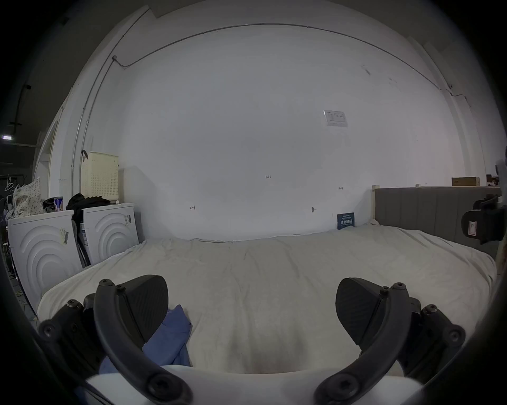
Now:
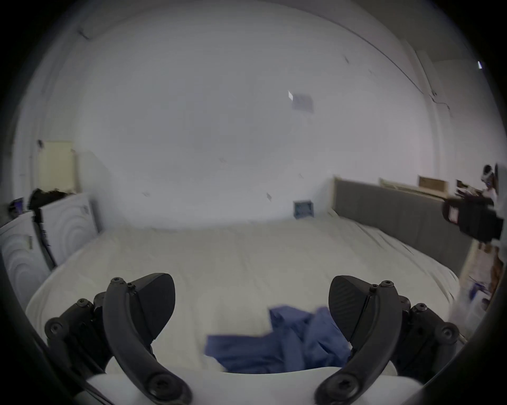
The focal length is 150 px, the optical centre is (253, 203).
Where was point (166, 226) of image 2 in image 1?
[211, 238]
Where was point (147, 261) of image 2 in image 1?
[195, 265]
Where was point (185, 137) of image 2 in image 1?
[230, 155]
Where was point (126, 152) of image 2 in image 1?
[172, 167]
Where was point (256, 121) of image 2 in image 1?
[295, 137]
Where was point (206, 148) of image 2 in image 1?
[251, 164]
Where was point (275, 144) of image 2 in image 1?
[314, 158]
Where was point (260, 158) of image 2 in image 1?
[302, 172]
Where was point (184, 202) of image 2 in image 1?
[230, 215]
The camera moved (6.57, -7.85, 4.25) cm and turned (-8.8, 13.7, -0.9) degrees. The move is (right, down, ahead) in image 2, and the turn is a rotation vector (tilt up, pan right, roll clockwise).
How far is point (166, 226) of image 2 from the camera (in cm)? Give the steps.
In image 1: (211, 238)
Lens distortion: too large to triangulate
Depth ≈ 107.8 cm
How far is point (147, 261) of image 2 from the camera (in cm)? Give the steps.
In image 1: (195, 265)
Lens distortion: too large to triangulate
Depth ≈ 56.4 cm
